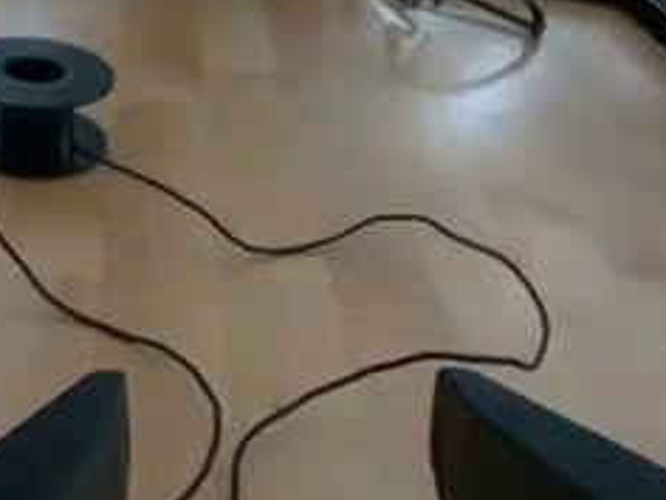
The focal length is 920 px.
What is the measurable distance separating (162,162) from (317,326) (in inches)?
4.80

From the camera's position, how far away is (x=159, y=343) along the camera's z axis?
0.308 m

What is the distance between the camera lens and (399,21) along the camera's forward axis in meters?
0.667

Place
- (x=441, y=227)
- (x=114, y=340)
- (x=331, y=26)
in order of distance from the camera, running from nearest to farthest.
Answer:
1. (x=114, y=340)
2. (x=441, y=227)
3. (x=331, y=26)

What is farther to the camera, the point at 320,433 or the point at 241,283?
the point at 241,283

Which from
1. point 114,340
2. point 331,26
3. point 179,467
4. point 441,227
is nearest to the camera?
point 179,467

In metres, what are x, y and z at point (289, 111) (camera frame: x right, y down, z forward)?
(-0.025, -0.073, 0.493)

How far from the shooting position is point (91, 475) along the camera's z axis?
8.0 cm

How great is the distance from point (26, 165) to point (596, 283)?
9.86 inches

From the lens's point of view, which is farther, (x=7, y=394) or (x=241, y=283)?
(x=241, y=283)

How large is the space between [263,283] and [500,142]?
0.222 m

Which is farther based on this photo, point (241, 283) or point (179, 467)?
point (241, 283)

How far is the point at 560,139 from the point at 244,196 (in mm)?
225

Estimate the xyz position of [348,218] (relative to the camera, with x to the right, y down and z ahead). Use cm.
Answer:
(0.5, -1.4, 41.6)

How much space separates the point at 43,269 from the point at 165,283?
0.045 metres

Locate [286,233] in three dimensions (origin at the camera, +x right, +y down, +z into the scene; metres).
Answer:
(-0.021, -0.007, 0.390)

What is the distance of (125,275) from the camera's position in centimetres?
33.6

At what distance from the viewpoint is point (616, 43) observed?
2.413 ft

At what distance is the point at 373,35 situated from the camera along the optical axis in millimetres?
630

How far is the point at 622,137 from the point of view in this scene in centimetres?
58.1

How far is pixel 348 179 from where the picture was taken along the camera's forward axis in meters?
0.448

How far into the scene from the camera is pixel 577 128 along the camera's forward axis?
57.2 cm

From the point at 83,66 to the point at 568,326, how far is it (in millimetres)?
228
